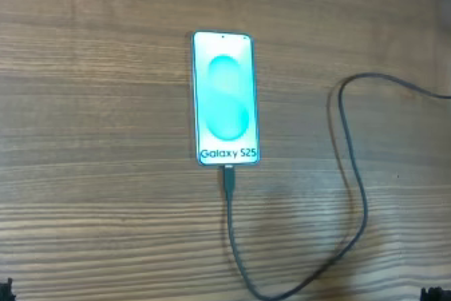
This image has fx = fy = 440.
(1) What is the longest dimension of the rectangular phone in metres?
Solution: Around 0.14 meters
